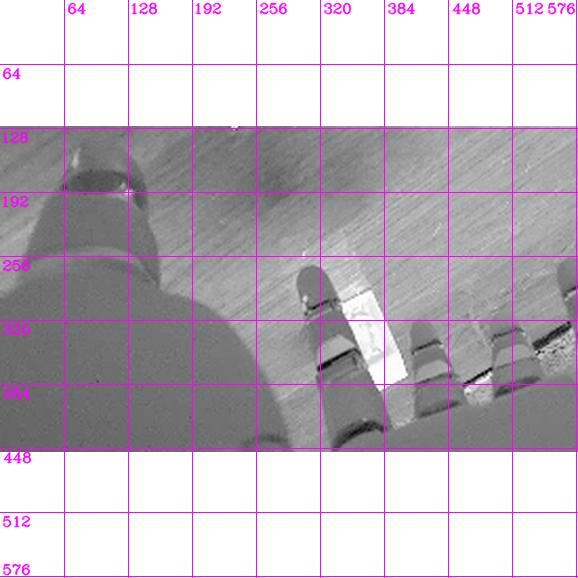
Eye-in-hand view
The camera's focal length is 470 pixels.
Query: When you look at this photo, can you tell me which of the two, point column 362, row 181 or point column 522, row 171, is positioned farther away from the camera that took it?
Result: point column 522, row 171
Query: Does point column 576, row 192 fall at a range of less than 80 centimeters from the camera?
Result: yes
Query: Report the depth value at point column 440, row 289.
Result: 38.3 centimeters
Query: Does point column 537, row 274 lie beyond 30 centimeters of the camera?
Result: yes
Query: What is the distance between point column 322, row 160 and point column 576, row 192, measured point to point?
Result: 23.4 centimeters
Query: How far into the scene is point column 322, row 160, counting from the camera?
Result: 22.6 centimeters
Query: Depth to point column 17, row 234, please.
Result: 21.1 centimeters
